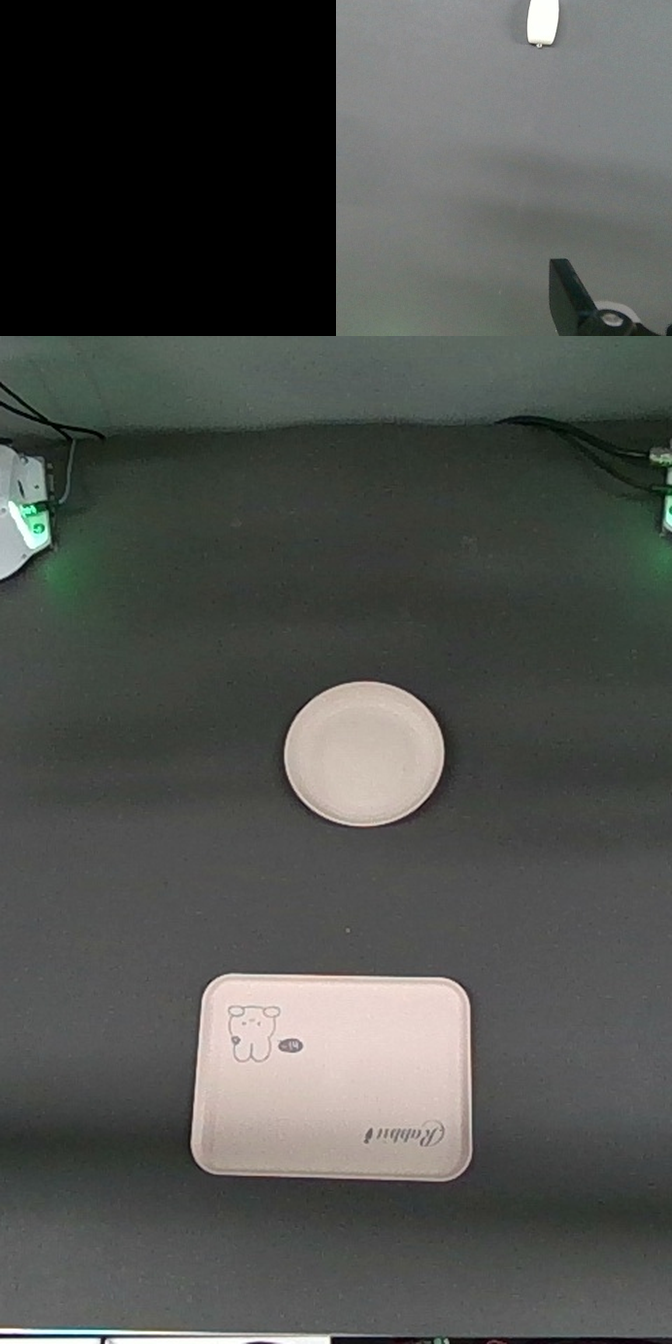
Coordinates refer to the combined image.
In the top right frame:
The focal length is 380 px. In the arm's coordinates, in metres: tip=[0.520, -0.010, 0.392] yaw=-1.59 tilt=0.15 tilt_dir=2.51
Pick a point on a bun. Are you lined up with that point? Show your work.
Bun: at (543, 19)
Where the gripper would land: (482, 126)
Error right in the picture ≈ 0.081 m
Error up in the picture ≈ 0.145 m
Picture right, in the arm's axes = (cos(yaw), sin(yaw)) = (cos(-1.59), sin(-1.59)) = (-0.019, -1.000)
Picture up, in the arm's axes = (-sin(yaw), cos(yaw)) = (1.000, -0.019)
Move = error right × picture right + error up × picture up = 0.081 × (-0.019, -1.000) + 0.145 × (1.000, -0.019) = (0.143, -0.084) m
New position = tip + move = (0.520, -0.010) + (0.143, -0.084) = (0.663, -0.094) m
Distance to move = √(0.143² + (-0.084)²) = 0.166 m
Lined up (within 0.02 m)? 0.166 ≥ 0.02, so no
